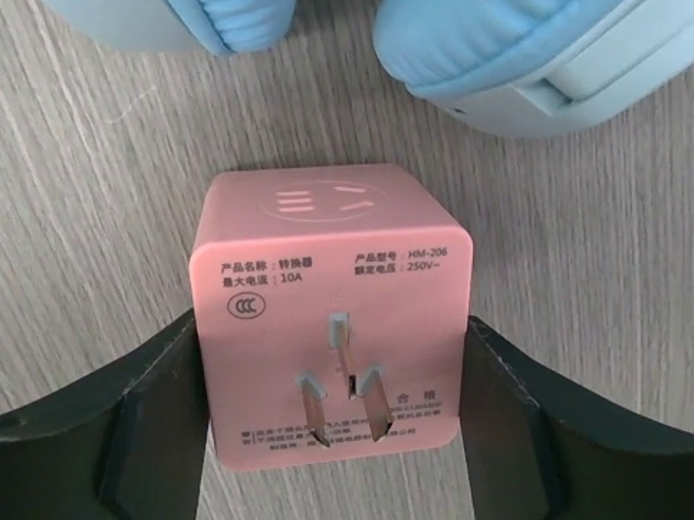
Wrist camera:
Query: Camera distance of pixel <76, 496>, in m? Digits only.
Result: 0.069
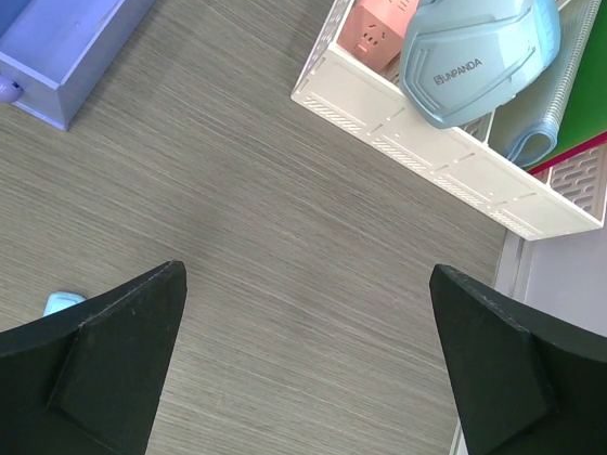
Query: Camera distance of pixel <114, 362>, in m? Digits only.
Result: 0.099
